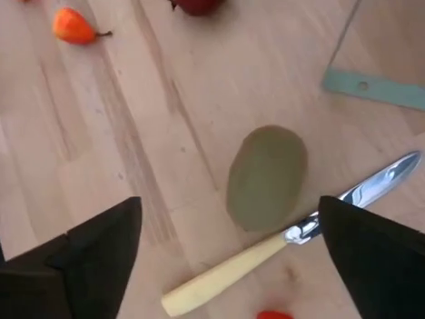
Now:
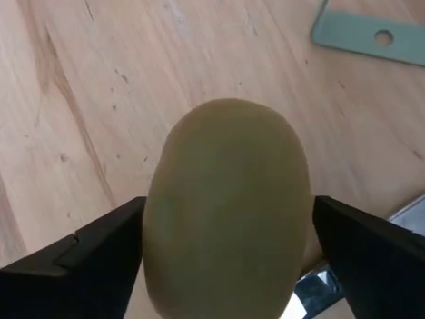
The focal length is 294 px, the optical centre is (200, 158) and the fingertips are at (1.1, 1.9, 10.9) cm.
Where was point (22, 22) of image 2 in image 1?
[157, 74]
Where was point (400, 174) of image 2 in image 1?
[368, 160]
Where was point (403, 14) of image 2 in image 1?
[376, 72]
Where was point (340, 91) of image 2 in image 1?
[338, 114]
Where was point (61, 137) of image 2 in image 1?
[181, 139]
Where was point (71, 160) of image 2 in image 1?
[187, 151]
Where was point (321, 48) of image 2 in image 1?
[327, 91]
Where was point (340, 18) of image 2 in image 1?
[339, 74]
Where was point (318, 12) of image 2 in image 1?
[326, 70]
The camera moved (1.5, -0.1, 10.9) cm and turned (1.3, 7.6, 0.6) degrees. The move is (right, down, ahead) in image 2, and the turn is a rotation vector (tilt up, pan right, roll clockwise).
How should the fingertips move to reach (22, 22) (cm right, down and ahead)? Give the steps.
Same point in image 1: (157, 74)
Lens distortion: small
With the camera's turn undone = (157, 74) rotated by (-1.3, -7.6, -0.6) degrees = (116, 80)
Parallax in x = 116 - 22 = 94 px
Pixels from centre = 116 - 200 = -84 px
Depth = (focal length × move right - pixels from centre × move ahead) / parallax = (294 × 1.5 - (-84) × 10.9) / 94 = (441 - (-915.6)) / 94 = 1356.6 / 94 = 14.4 cm
Right of the camera ≈ -8.8 cm
Down from the camera ≈ -6.8 cm
From the fingertips = (right, down, depth) - fingertips = (-8.8, -6.8, 14.4) - (1.1, 1.9, 10.9) = (-9.9, -8.7, 3.5) cm
Between the fingers? no
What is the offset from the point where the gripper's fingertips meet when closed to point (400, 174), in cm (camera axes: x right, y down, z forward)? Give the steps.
Same point in image 1: (368, 160)
Lens distortion: small
With the camera's turn undone = (368, 160) rotated by (-1.3, -7.6, -0.6) degrees = (320, 165)
Parallax in x = 320 - 400 = -80 px
Pixels from centre = 320 - 200 = 120 px
Depth = (focal length × move right - pixels from centre × move ahead) / parallax = (294 × 1.5 - 120 × 10.9) / (-80) = (441 - 1308) / (-80) = -867 / (-80) = 10.8 cm
Right of the camera = (x - centre x) × depth / focal length = (400 - 200) × 10.8 / 294 = 7.3 cm
Down from the camera = (y - centre y) × depth / focal length = (174 - 158) × 10.8 / 294 = 0.6 cm
From the fingertips = (right, down, depth) - fingertips = (7.3, 0.6, 10.8) - (1.1, 1.9, 10.9) = (6.2, -1.3, -0.1) cm
Between the fingers? no
